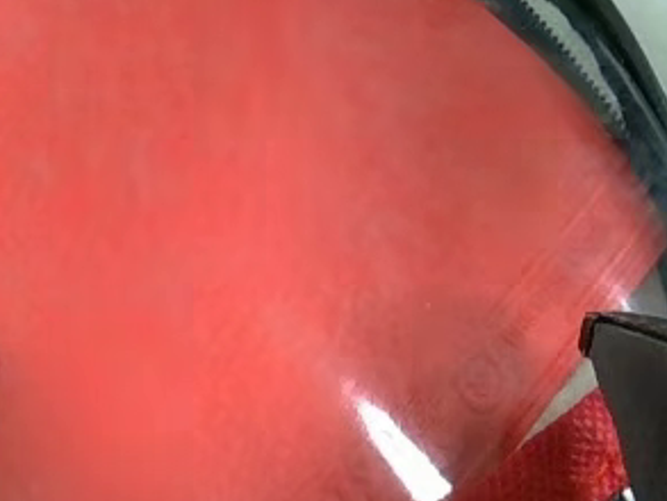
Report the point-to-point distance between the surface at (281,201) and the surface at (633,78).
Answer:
Approximately 2.3 inches
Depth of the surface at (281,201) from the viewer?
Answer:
Approximately 4.7 inches
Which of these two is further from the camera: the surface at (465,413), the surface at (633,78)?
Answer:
The surface at (633,78)
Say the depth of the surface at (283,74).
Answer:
Approximately 5.0 inches
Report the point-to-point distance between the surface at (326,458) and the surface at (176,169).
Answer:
Approximately 1.6 inches
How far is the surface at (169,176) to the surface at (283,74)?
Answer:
Approximately 0.9 inches
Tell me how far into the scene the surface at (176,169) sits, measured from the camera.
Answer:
Approximately 4.6 inches
